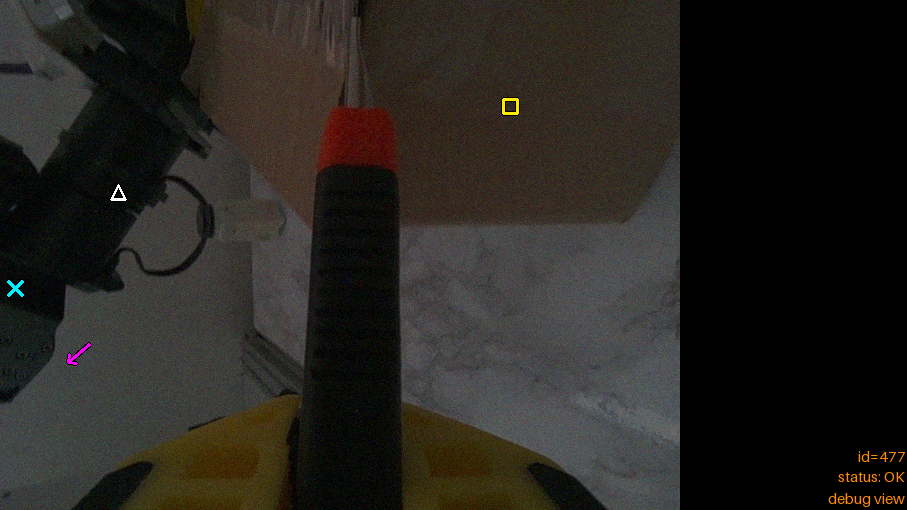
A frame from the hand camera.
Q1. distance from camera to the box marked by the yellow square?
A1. Around 5.0 in.

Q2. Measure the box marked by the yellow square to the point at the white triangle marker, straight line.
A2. Around 8.3 in.

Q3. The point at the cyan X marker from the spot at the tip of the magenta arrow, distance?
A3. Around 18.8 in.

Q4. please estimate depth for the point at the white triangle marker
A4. Around 9.4 in.

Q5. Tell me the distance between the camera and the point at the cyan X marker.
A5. Around 9.0 in.

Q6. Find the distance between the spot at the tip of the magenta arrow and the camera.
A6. Around 24.5 in.

